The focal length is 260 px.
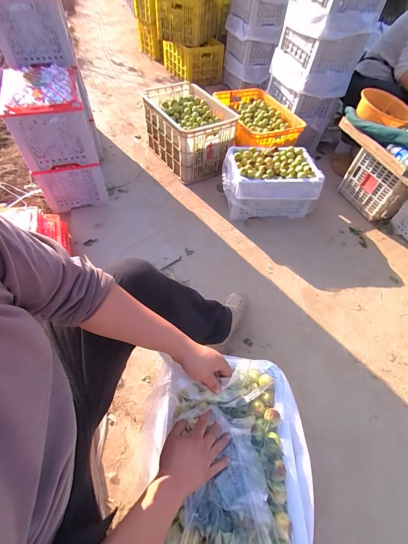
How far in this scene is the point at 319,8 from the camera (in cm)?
111.2

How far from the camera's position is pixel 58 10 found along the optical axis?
970 millimetres

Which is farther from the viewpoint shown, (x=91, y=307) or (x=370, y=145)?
(x=370, y=145)

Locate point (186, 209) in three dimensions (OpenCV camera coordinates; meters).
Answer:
(-0.091, -0.321, 1.305)

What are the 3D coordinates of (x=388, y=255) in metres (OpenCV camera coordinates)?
(0.856, -0.076, 1.186)

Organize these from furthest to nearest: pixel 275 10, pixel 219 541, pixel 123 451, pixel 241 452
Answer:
pixel 275 10
pixel 123 451
pixel 241 452
pixel 219 541

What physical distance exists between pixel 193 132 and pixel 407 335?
122.7 centimetres

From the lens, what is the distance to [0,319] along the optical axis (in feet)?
0.817

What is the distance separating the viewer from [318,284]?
108.6cm

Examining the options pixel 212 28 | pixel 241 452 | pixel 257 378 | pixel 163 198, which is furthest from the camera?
pixel 212 28

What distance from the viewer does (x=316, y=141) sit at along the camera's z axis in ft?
4.970

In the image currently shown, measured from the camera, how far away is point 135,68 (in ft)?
6.515

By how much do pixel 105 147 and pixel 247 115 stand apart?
0.837 metres

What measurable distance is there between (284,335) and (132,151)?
4.279ft

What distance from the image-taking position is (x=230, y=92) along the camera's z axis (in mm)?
1433

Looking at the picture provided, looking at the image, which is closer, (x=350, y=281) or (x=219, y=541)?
(x=219, y=541)

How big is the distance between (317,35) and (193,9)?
89.5 cm

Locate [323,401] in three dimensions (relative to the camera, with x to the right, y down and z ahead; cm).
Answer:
(39.3, 42.6, 84.1)

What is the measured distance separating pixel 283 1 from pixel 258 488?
7.014 feet

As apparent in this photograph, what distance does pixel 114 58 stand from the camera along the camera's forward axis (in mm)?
2046

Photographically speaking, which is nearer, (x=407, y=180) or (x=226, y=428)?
(x=226, y=428)

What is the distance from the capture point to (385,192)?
119.2 centimetres

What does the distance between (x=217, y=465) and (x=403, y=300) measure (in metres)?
0.999
